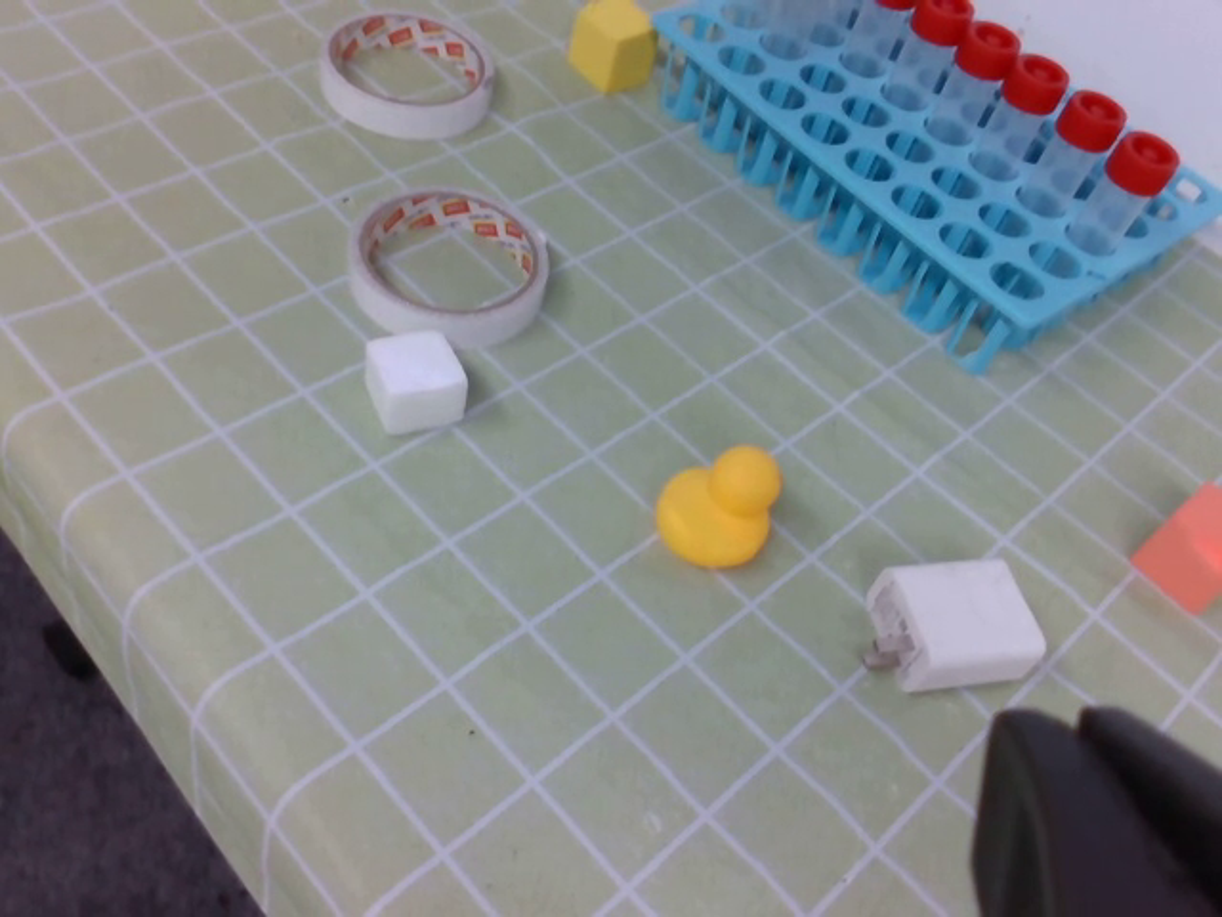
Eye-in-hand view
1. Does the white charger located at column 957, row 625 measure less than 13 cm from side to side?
Yep
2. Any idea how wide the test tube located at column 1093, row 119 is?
2.5 cm
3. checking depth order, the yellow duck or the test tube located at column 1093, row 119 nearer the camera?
The yellow duck
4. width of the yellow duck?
5.3 cm
